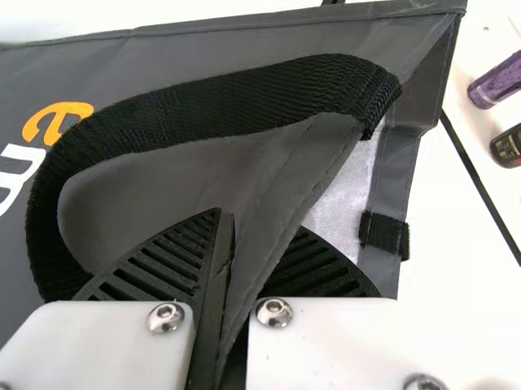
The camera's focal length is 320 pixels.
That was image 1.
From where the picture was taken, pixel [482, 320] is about forty-four centimetres away.
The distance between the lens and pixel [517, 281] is forty-seven centimetres.
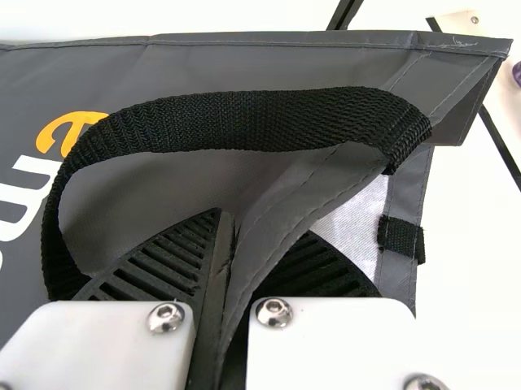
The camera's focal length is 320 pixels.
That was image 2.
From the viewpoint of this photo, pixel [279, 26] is forty-one centimetres away.
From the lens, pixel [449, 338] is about thirty-eight centimetres away.
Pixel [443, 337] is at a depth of thirty-eight centimetres.
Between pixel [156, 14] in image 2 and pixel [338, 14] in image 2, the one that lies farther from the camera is pixel [338, 14] in image 2.
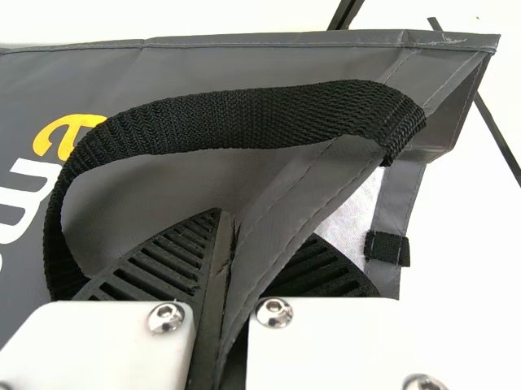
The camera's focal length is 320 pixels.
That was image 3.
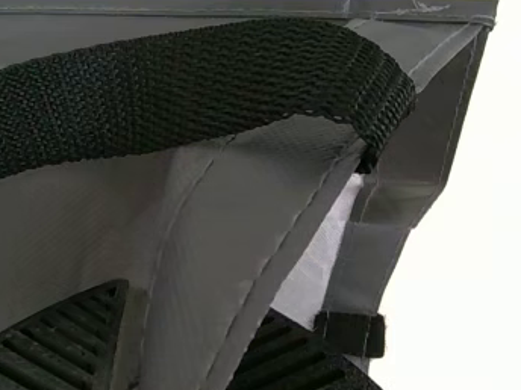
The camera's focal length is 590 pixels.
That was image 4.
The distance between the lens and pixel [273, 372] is ten centimetres.
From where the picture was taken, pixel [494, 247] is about forty-four centimetres away.
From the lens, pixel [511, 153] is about forty-eight centimetres away.
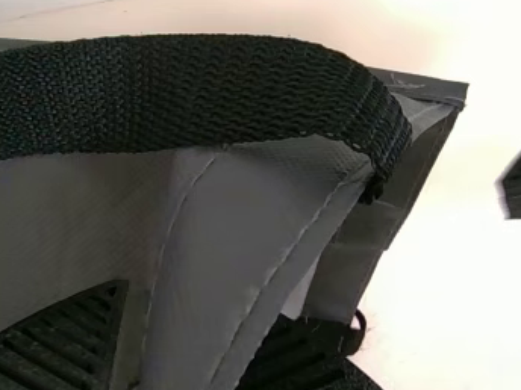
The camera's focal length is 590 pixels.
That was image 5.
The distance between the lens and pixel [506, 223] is forty-five centimetres.
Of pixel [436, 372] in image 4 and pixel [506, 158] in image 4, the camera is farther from pixel [506, 158] in image 4.
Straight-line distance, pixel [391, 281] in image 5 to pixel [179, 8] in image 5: twenty-five centimetres.
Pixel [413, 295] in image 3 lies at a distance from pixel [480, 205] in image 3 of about seventeen centimetres.
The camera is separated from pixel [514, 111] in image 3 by forty-nine centimetres.
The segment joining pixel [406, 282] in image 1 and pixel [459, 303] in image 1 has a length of nine centimetres.
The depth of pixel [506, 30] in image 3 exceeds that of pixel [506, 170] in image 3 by eight centimetres.
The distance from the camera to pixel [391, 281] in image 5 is forty-one centimetres.
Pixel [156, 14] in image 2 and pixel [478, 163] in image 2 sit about forty-seven centimetres from each other.
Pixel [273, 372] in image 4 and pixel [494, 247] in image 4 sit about thirty-nine centimetres from each other.
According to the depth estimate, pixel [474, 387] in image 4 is forty centimetres from the camera.
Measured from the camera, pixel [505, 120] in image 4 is forty-nine centimetres away.
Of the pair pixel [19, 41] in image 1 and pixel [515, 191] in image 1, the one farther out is pixel [515, 191] in image 1.
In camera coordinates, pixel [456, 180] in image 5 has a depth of forty-five centimetres.
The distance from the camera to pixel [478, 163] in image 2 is forty-six centimetres.
